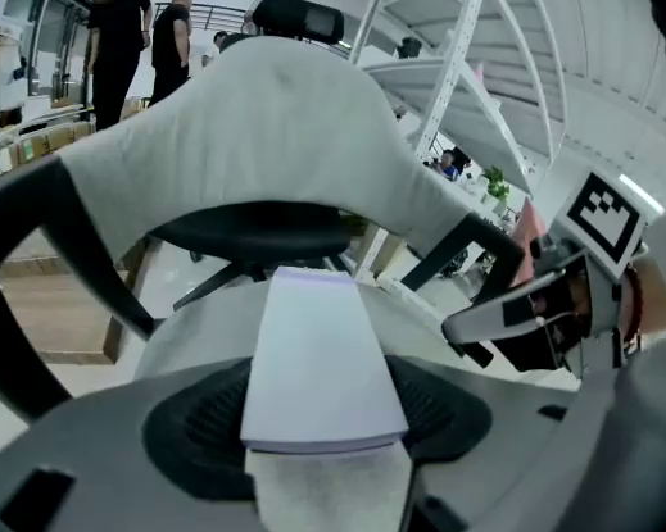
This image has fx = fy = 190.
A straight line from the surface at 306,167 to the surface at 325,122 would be 7.8 centimeters long.
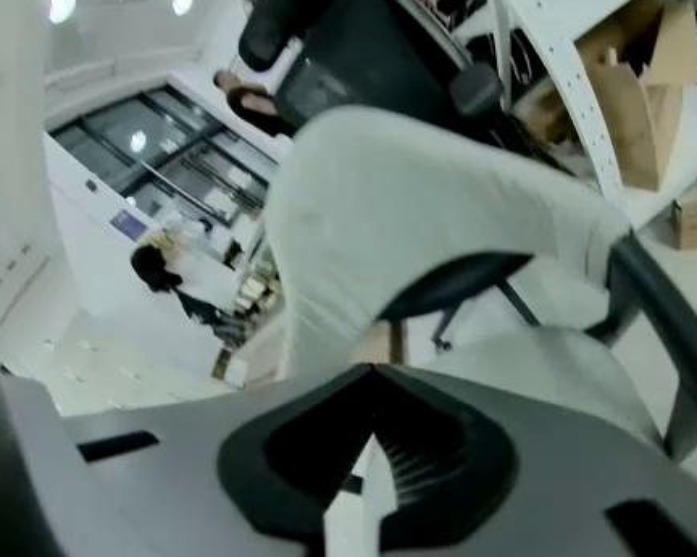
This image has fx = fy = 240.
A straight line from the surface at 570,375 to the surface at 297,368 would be 39.5 centimeters long.
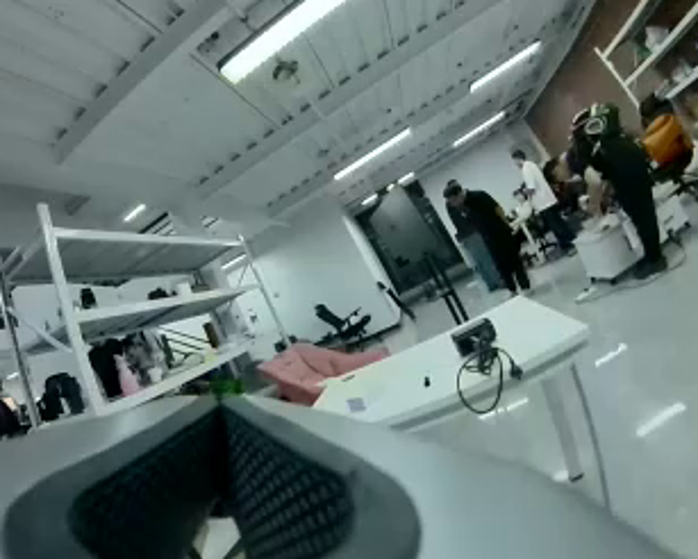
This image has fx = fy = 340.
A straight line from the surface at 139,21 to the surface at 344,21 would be 167.2 centimeters long.
